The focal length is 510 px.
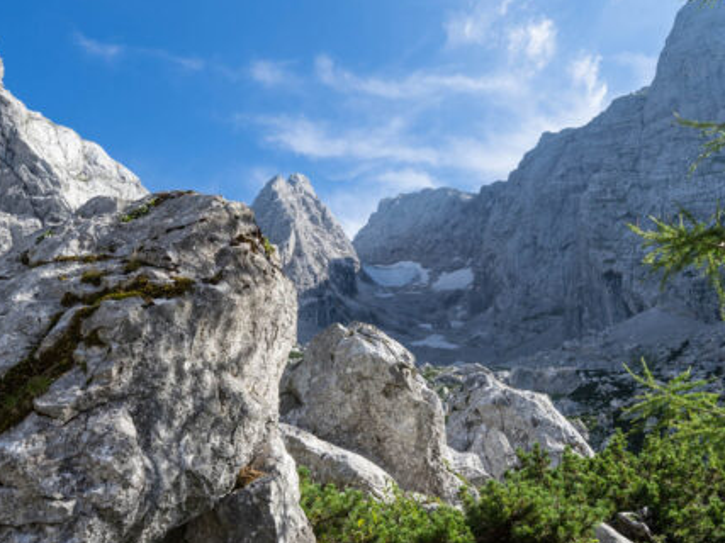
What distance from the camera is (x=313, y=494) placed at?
866cm

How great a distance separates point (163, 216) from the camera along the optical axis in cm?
830

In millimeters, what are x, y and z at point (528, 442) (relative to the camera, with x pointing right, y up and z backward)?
(6772, -7237, -22611)

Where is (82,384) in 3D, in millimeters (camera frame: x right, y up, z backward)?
(-3247, -1304, -5400)

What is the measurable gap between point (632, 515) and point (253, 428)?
919 cm

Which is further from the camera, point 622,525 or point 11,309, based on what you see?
point 622,525

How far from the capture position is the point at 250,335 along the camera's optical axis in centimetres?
763

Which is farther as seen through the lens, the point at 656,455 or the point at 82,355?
the point at 656,455

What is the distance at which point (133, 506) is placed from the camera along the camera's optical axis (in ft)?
16.6

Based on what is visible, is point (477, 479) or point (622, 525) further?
point (477, 479)

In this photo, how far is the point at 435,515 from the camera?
8.85 meters

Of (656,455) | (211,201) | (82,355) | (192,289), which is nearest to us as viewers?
(82,355)

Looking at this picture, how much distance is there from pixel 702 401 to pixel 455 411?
21.2 m

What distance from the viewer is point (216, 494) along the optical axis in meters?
6.10

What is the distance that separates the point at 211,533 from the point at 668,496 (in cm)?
1061

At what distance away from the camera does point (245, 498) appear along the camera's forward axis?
6516mm

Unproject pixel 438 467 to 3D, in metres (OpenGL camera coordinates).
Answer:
(2.09, -5.76, -15.26)

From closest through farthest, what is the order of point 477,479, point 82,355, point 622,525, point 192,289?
point 82,355 < point 192,289 < point 622,525 < point 477,479

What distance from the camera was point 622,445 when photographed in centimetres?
1461

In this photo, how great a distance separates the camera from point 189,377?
20.7ft

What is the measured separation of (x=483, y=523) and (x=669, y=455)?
6465 mm

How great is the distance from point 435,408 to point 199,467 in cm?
1060

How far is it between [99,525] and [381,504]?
5511 millimetres
